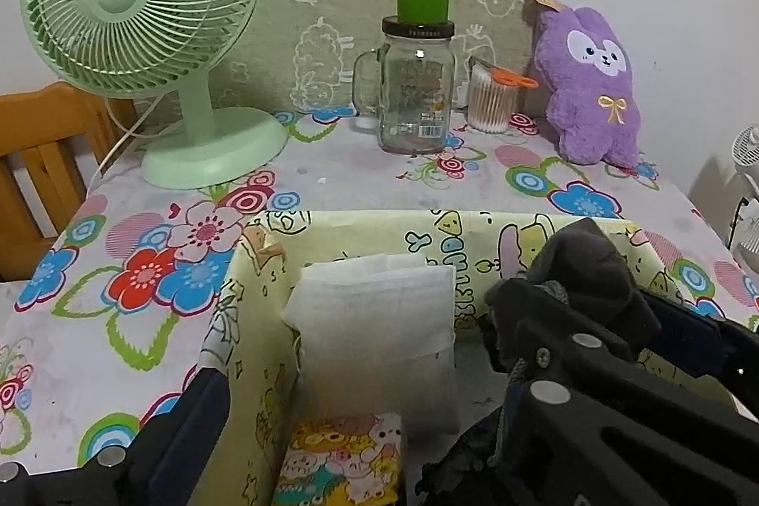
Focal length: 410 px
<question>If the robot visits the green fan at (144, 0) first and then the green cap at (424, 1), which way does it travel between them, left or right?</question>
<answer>right</answer>
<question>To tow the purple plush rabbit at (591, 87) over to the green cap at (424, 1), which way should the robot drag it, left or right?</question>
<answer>left</answer>
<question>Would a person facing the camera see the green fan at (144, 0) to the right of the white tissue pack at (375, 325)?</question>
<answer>yes</answer>
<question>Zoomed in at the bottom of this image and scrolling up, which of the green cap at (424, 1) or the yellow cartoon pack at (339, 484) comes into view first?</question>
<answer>the yellow cartoon pack</answer>
